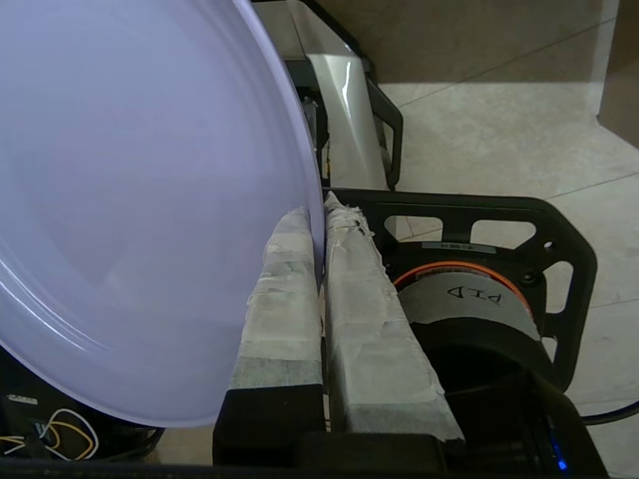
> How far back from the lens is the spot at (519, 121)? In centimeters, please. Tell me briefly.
The depth of the spot at (519, 121) is 91.1 cm.
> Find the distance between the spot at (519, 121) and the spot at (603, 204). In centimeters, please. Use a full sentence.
The vector from the spot at (519, 121) to the spot at (603, 204) has a length of 25.5 cm.
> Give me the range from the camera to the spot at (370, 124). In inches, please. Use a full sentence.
From where the picture was taken, the spot at (370, 124) is about 31.0 in away.
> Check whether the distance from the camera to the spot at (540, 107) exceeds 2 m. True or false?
False
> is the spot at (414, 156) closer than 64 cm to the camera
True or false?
False
